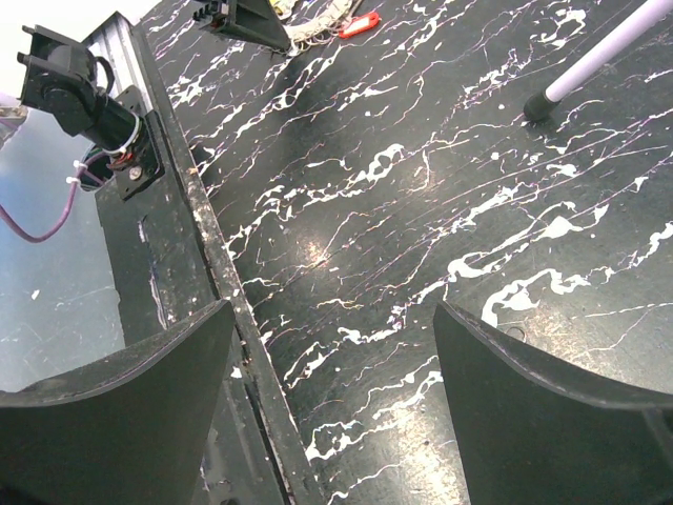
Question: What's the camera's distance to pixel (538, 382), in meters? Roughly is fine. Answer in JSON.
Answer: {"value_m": 0.08}

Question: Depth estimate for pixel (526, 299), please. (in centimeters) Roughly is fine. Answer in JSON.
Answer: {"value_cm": 29}

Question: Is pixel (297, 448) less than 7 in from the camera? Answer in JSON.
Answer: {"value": false}

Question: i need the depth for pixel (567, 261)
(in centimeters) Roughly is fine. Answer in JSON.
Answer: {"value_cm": 29}

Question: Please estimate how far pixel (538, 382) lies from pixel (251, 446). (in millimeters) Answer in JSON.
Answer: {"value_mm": 322}

